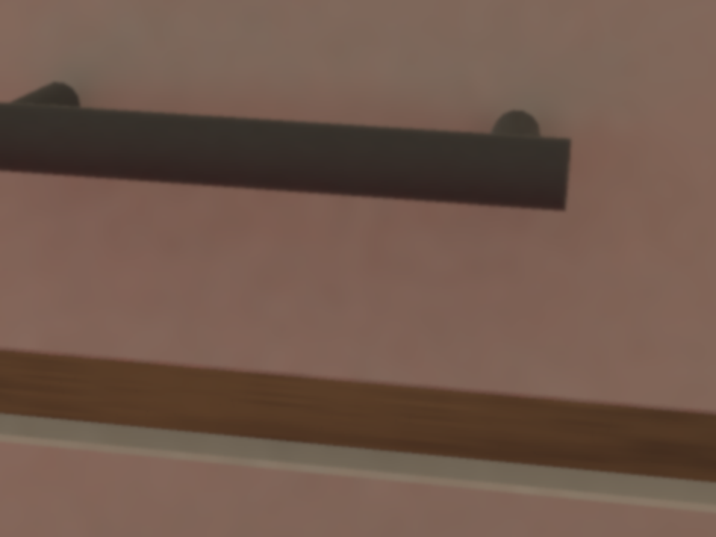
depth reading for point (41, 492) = 30.4 centimeters
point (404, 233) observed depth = 28.7 centimeters
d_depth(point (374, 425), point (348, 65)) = 20.9 centimeters
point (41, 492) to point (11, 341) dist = 2.9 centimeters
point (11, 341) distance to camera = 30.5 centimeters
